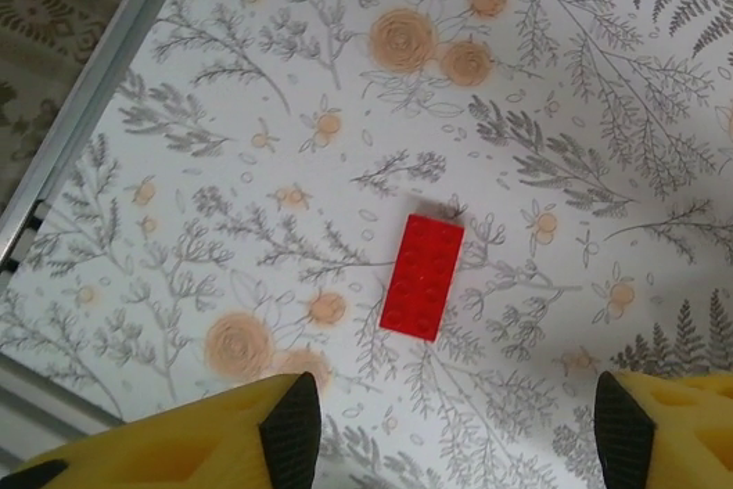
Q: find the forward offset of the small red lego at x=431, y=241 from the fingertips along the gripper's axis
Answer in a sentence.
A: Looking down the gripper's axis, the fingertips are behind the small red lego at x=431, y=241 by 18.2 cm.
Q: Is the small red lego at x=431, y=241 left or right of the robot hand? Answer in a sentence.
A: Relative to my fingers, the small red lego at x=431, y=241 is on my left.
